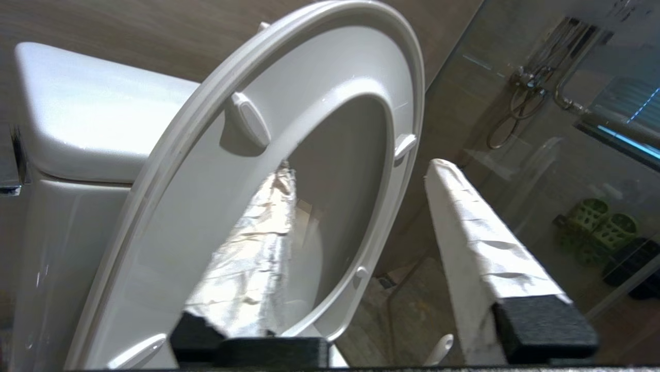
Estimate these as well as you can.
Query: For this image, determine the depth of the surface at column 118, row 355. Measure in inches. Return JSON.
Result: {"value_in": 10.2}
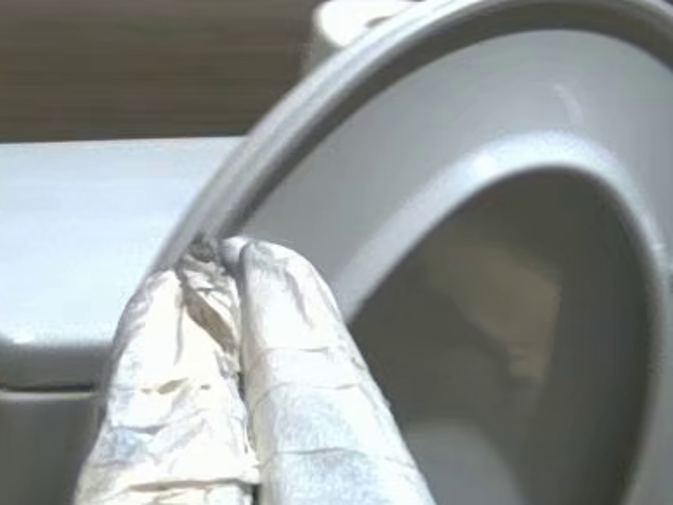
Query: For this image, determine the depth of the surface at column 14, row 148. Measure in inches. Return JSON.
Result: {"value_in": 24.5}
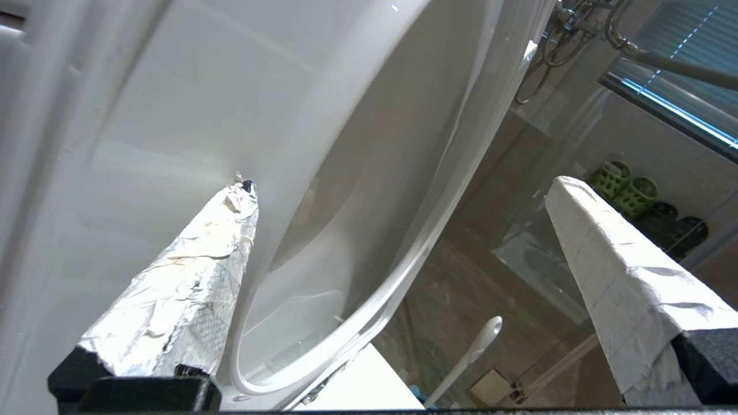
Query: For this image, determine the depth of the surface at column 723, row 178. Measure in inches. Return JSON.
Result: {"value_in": 47.1}
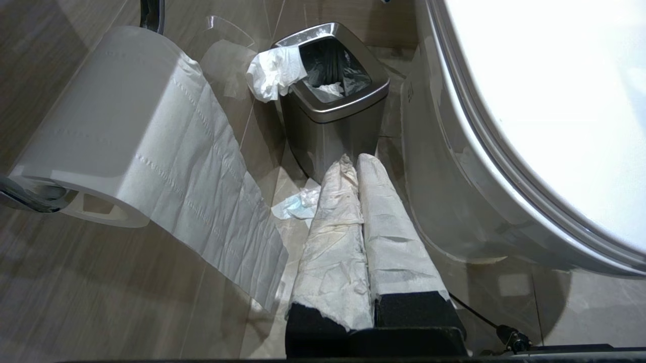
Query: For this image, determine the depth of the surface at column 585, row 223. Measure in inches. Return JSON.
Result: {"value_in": 12.2}
